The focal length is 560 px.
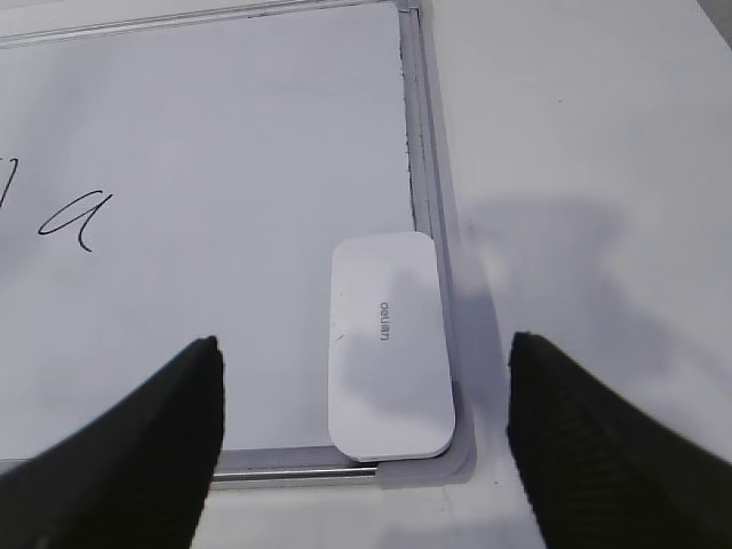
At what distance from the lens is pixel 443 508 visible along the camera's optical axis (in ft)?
0.881

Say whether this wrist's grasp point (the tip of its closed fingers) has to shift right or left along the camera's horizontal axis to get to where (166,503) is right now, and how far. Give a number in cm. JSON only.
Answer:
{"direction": "left", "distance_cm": 3.2}

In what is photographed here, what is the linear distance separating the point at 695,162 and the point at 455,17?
0.775 feet

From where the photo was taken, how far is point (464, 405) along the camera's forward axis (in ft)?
0.951

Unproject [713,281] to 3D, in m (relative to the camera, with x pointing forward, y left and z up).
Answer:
(0.321, -0.195, -0.016)

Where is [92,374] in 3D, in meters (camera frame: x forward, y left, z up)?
(0.328, 0.160, -0.070)

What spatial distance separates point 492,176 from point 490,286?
0.088 meters

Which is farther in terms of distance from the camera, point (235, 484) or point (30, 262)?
point (30, 262)

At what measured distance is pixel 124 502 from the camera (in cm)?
7.6

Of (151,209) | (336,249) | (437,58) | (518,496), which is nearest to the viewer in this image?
(518,496)

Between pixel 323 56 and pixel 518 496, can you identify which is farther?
pixel 323 56

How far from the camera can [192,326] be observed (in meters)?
0.339

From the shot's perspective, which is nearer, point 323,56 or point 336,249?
point 336,249

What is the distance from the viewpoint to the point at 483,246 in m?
0.351

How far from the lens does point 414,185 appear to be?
380 millimetres

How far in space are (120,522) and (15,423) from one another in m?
0.297

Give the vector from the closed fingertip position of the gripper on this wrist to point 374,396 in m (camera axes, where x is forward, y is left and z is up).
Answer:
(0.149, -0.004, -0.043)

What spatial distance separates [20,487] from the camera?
0.069 m

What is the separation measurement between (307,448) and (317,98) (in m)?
0.276

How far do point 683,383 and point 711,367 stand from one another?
1.9cm

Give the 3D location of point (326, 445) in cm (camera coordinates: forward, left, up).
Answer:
(28.8, 2.2, -9.8)

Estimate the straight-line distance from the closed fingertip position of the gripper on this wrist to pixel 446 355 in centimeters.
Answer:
15.9

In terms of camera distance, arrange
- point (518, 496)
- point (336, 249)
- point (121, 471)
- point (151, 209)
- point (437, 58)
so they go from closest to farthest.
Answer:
point (121, 471)
point (518, 496)
point (336, 249)
point (151, 209)
point (437, 58)

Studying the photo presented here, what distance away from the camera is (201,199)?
399mm

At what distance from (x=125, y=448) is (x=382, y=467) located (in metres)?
0.205

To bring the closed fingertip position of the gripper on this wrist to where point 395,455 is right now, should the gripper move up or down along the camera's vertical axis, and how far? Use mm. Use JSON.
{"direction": "down", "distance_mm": 65}

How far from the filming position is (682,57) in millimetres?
431
